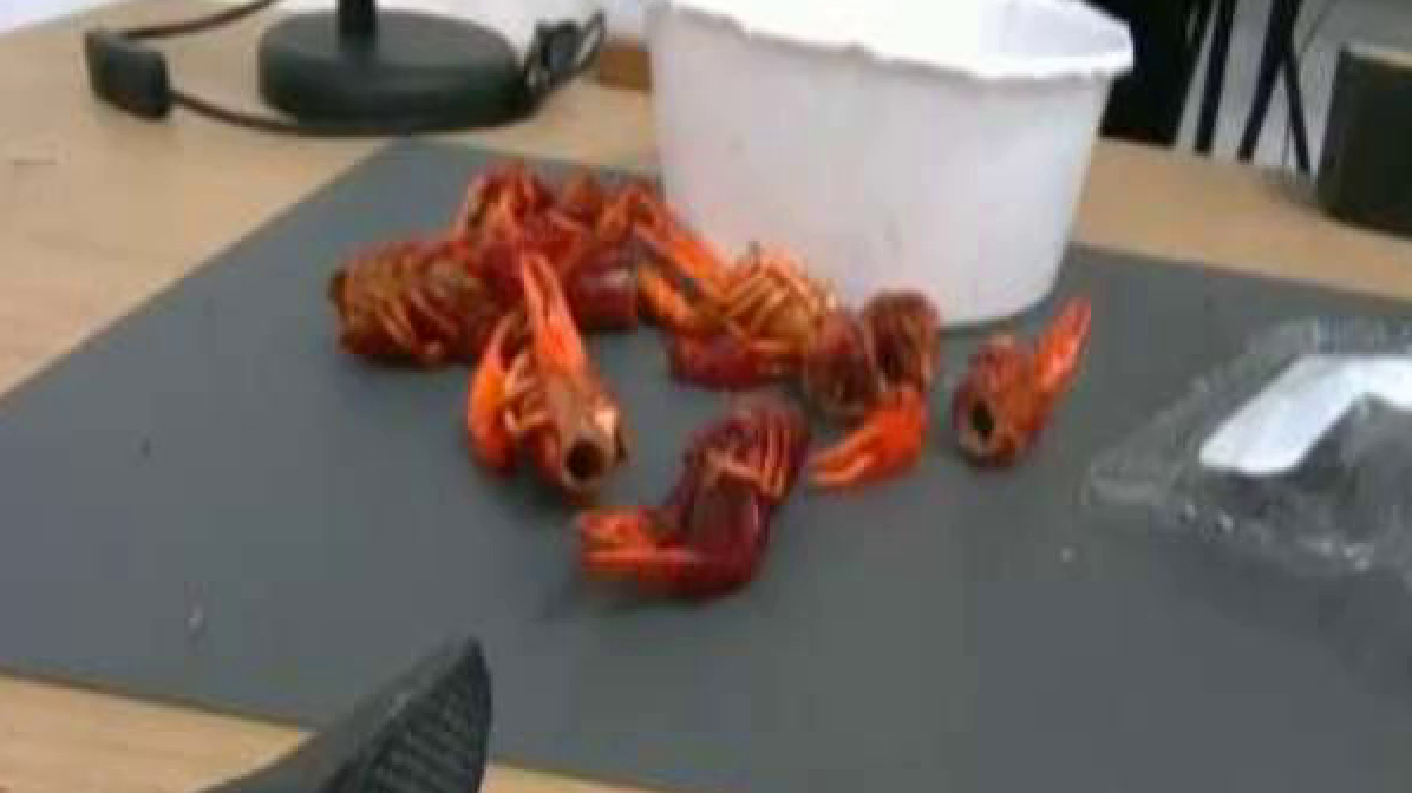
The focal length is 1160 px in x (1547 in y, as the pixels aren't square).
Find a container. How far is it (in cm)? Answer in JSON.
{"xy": [877, 114], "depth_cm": 43.5}
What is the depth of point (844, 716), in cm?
29.1
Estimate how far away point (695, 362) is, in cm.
41.9
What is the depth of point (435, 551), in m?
0.32
